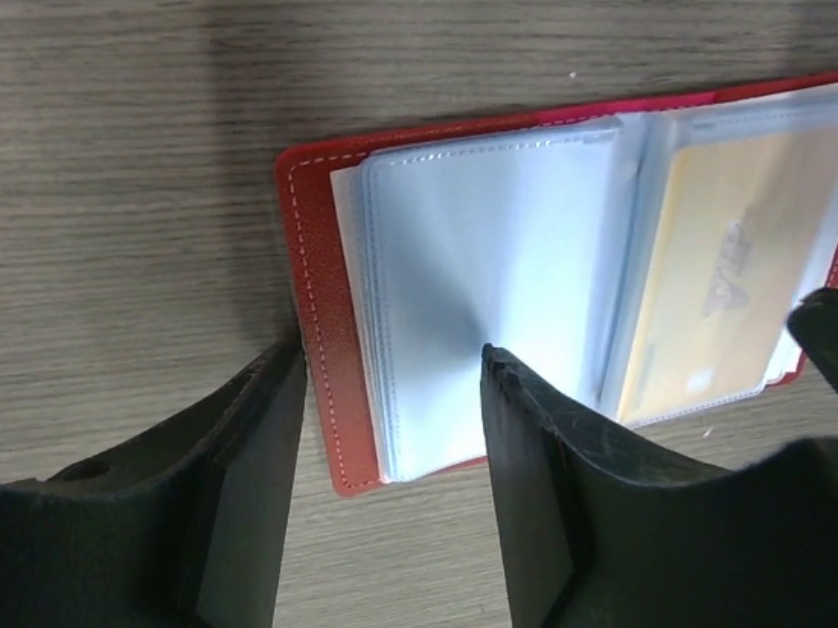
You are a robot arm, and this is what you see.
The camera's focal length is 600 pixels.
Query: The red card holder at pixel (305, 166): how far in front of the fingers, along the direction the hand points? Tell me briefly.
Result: 1.6 cm or so.
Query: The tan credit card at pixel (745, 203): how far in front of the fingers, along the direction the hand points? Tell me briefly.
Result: 2.8 cm or so.
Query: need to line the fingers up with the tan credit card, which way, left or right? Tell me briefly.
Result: right
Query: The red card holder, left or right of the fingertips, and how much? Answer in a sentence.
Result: It's 1.7 cm to the left.
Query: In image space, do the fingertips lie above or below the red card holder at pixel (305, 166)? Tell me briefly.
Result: The fingertips appear below the red card holder at pixel (305, 166) in the picture.
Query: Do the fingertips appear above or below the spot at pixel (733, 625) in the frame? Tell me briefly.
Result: The fingertips appear above the spot at pixel (733, 625) in the frame.
